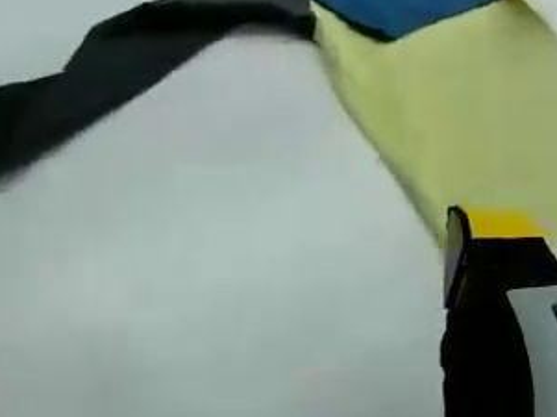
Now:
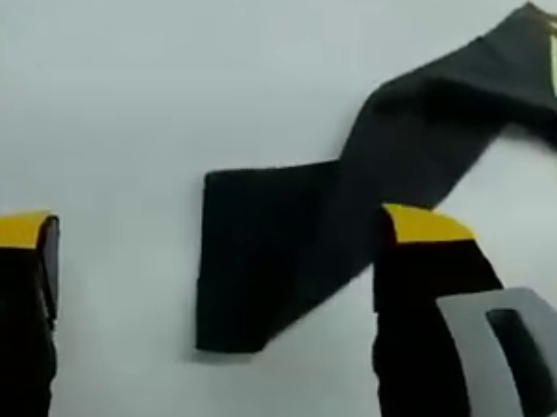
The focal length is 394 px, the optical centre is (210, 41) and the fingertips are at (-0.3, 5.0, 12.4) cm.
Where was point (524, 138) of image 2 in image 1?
[261, 33]
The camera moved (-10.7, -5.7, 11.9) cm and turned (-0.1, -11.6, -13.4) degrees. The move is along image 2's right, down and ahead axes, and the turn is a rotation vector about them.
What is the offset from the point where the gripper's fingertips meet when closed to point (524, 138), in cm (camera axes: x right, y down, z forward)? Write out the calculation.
Match in image 1: (261, 33)
Lens distortion: too large to triangulate
Depth by eye ≈ 20.3 cm
Right of the camera ≈ 21.8 cm
Down from the camera ≈ 6.7 cm
Offset = (right, down, depth) − fingertips = (21.8, 6.7, 20.3) − (-0.3, 5.0, 12.4) = (22.1, 1.7, 7.9) cm
Would the fingertips close on that exact spot? no
